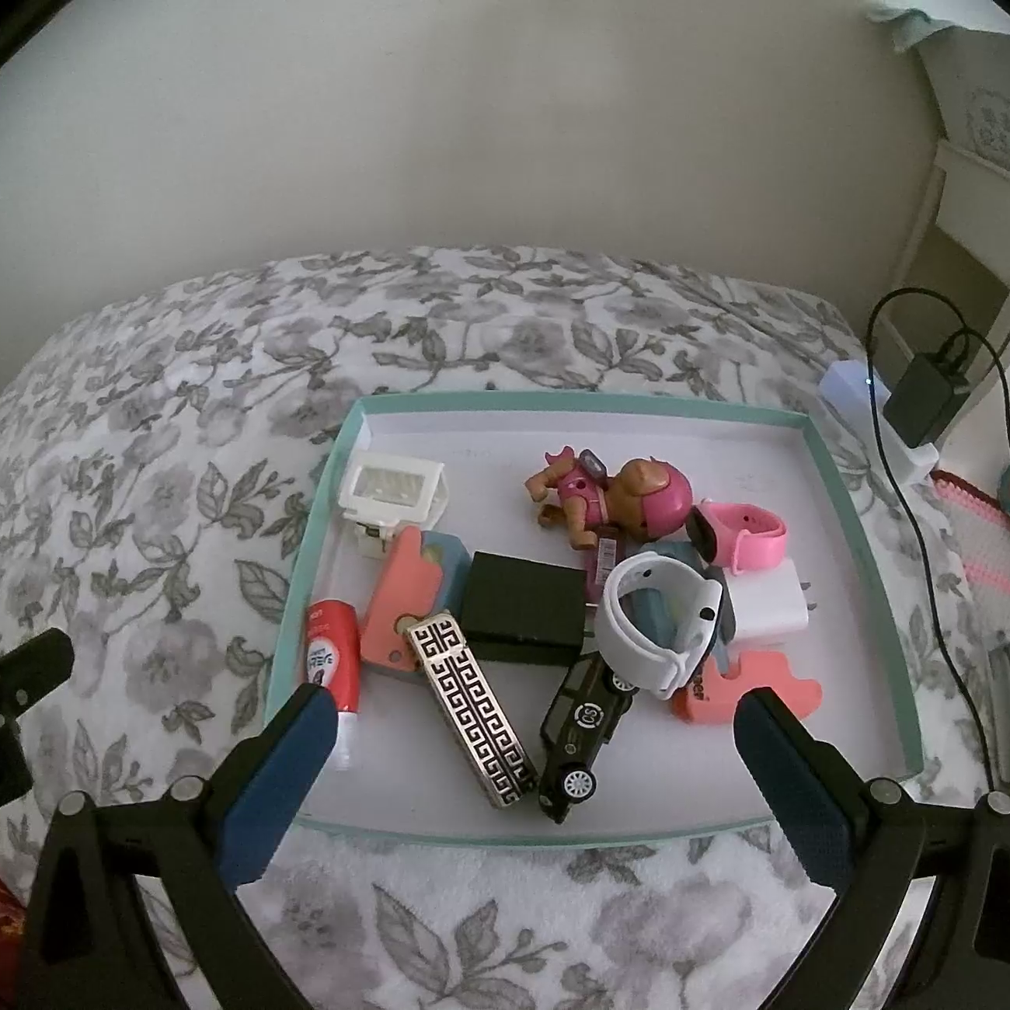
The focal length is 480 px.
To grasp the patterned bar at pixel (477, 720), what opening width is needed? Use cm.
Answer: 2.0 cm
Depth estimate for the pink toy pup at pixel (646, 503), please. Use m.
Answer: 0.212 m
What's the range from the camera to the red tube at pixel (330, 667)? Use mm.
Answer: 188 mm
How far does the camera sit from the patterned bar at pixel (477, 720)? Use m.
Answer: 0.175 m
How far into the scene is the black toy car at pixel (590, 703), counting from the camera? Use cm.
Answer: 17.3 cm
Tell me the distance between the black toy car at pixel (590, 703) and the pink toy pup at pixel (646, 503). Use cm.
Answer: 9.3 cm
